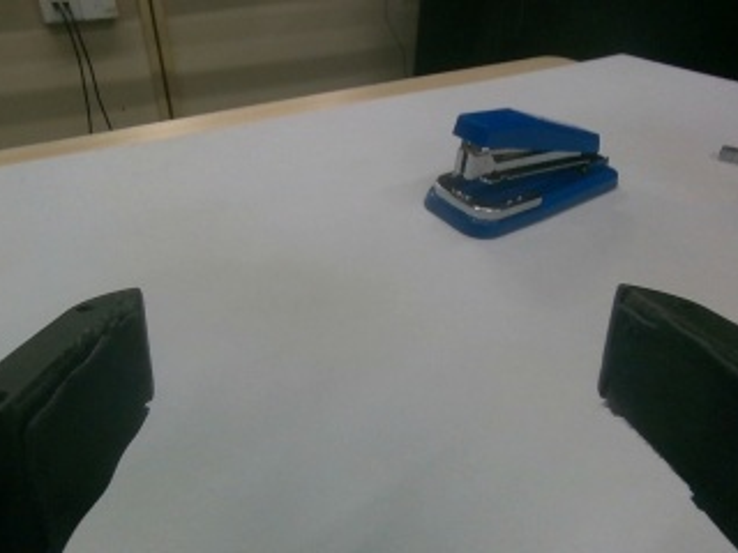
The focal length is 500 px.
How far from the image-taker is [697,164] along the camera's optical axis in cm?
39.0

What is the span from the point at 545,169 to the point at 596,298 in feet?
0.324

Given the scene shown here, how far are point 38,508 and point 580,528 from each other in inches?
6.22

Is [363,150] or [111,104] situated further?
[111,104]

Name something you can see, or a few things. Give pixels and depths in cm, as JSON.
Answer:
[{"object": "blue stapler", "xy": [522, 173], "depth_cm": 30.7}]

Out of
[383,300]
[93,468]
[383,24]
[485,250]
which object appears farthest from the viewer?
[383,24]

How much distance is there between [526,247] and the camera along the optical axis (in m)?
0.288

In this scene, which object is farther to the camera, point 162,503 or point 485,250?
point 485,250

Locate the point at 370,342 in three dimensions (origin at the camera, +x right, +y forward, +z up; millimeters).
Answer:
(0, 221, -29)

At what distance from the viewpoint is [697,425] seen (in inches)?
2.92

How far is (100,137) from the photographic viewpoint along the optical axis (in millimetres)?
441

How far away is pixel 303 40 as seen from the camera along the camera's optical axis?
5.089 feet

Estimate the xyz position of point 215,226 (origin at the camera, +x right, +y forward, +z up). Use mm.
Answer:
(-91, 289, 29)

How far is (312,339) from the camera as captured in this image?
0.220m

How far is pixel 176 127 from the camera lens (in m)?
0.468

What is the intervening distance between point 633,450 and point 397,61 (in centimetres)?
181.9

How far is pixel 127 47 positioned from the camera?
1.260 metres

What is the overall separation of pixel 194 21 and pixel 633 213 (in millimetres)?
1372
